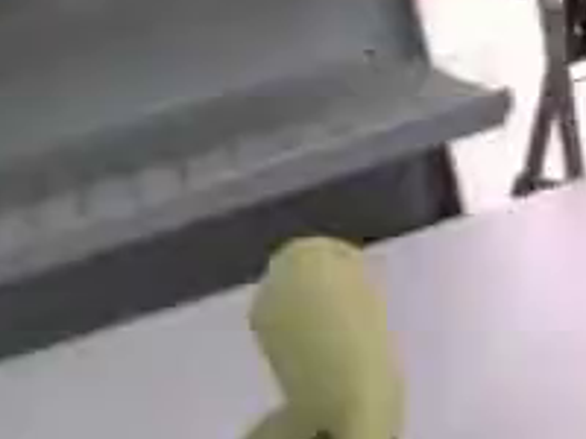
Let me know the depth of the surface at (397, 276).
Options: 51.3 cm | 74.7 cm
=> 51.3 cm
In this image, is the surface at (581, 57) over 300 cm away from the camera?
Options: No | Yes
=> No
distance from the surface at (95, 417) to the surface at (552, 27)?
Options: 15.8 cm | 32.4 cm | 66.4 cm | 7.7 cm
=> 66.4 cm
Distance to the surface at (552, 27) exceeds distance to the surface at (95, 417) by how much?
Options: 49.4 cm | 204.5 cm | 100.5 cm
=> 49.4 cm
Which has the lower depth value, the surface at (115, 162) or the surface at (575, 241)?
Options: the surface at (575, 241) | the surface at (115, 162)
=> the surface at (575, 241)
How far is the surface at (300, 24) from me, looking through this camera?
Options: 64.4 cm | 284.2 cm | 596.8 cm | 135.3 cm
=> 135.3 cm
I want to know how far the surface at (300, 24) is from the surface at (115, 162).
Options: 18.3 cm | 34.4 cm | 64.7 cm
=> 34.4 cm
